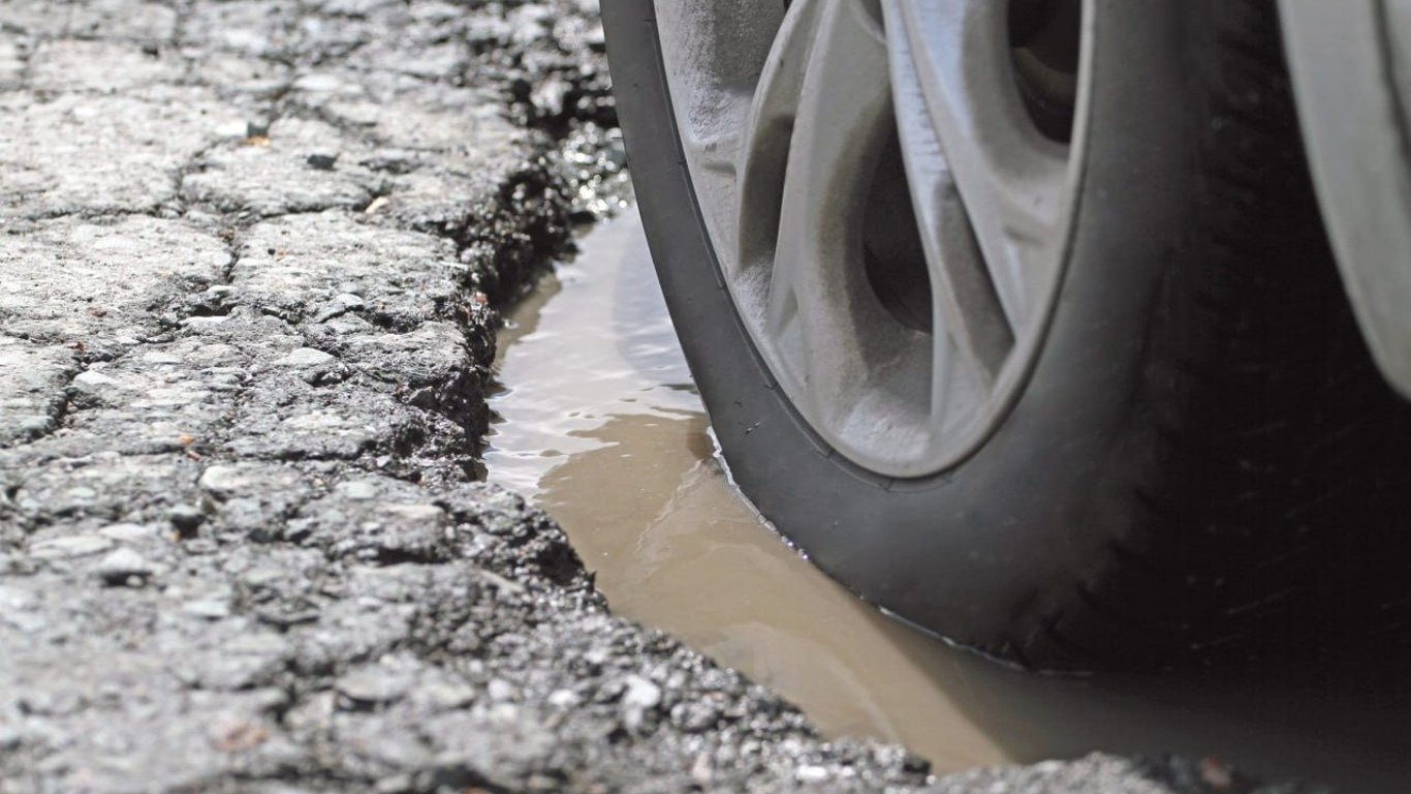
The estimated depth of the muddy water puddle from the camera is 105.2 centimeters.
